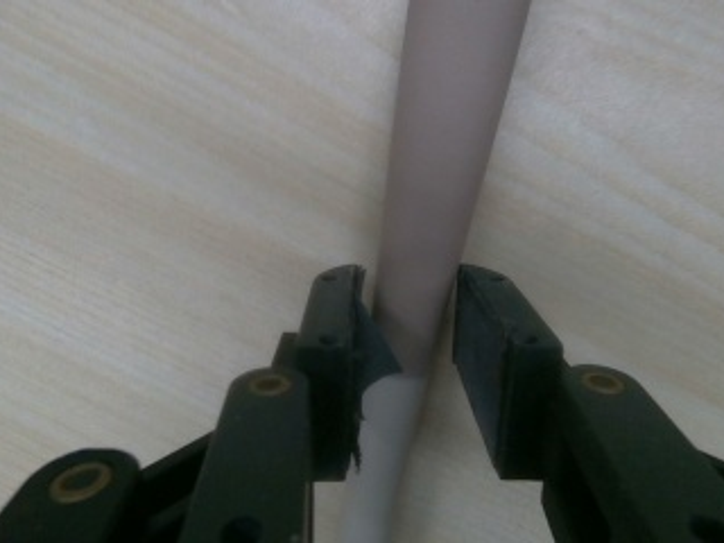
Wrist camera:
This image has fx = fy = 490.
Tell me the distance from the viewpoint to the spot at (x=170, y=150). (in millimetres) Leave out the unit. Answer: 126
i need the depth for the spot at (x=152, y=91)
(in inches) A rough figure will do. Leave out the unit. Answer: 5
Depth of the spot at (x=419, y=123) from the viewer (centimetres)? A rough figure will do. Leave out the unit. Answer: 8
